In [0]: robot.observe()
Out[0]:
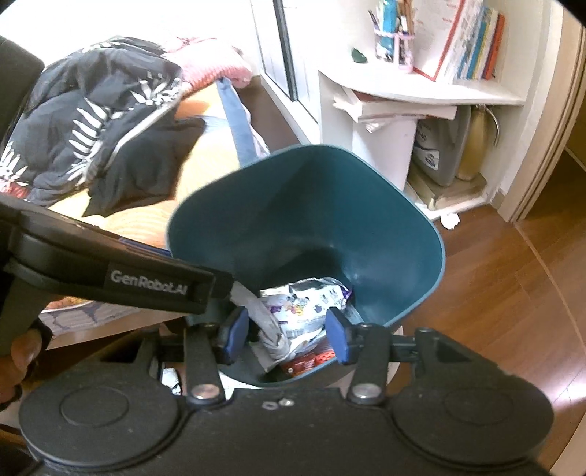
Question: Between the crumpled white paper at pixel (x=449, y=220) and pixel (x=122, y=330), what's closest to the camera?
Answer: pixel (x=122, y=330)

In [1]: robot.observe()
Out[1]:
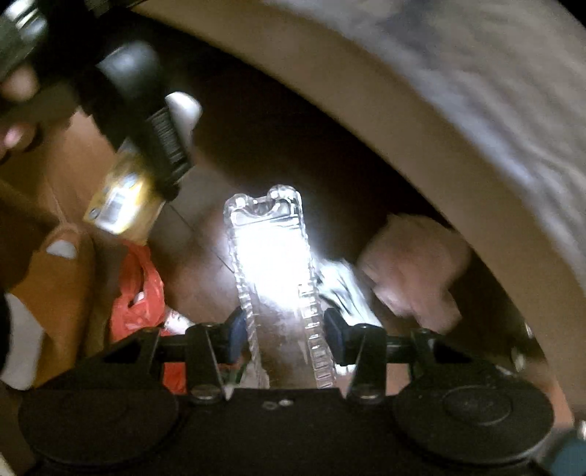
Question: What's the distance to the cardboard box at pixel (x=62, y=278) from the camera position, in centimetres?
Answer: 24.1

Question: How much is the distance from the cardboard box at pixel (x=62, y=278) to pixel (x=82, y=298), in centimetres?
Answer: 3.7

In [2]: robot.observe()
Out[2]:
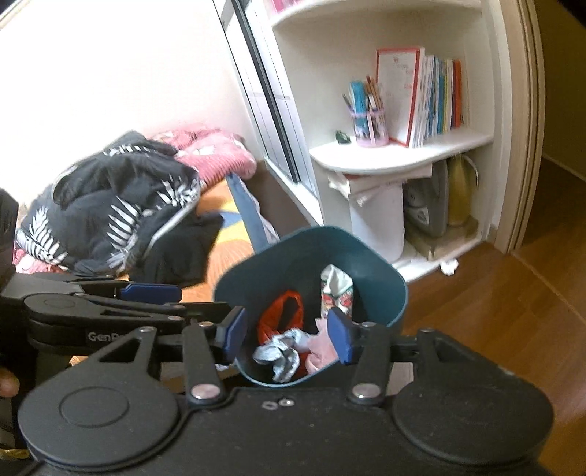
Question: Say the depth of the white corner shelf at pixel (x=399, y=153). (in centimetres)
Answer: 62.0

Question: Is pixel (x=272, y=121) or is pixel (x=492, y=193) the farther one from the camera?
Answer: pixel (x=272, y=121)

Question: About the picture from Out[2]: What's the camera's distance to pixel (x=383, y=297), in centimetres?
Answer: 36.4

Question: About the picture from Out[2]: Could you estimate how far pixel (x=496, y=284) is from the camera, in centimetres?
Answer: 70.7

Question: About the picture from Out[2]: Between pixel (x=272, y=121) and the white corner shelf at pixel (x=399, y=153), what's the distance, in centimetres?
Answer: 73.5

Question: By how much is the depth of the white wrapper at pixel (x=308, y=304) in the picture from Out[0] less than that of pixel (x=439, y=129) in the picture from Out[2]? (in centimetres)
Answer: 22.0

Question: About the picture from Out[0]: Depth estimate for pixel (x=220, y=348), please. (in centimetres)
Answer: 9.1

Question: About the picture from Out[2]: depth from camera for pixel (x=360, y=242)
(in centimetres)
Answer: 37.5

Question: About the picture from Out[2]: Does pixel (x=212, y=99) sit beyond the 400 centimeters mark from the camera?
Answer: no

